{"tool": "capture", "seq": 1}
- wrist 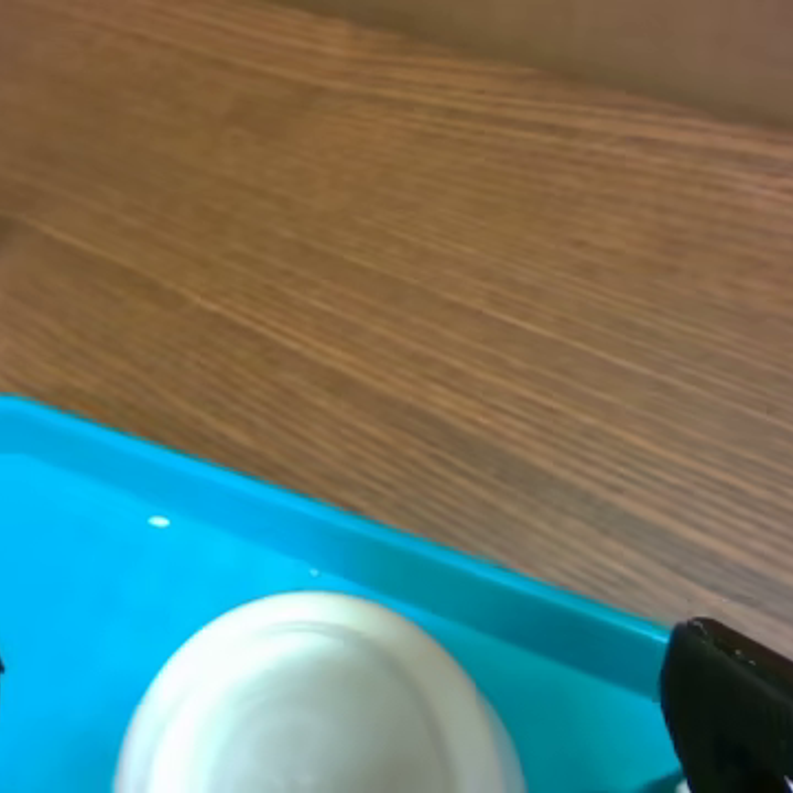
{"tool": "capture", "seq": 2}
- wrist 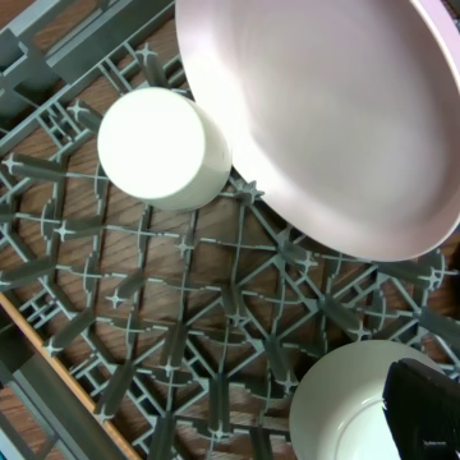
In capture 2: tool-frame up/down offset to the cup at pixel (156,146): 2.1 centimetres up.
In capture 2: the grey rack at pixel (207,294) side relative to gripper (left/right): Right.
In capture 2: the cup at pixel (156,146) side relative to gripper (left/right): Left.
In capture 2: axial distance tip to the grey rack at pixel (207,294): 21.7 centimetres.
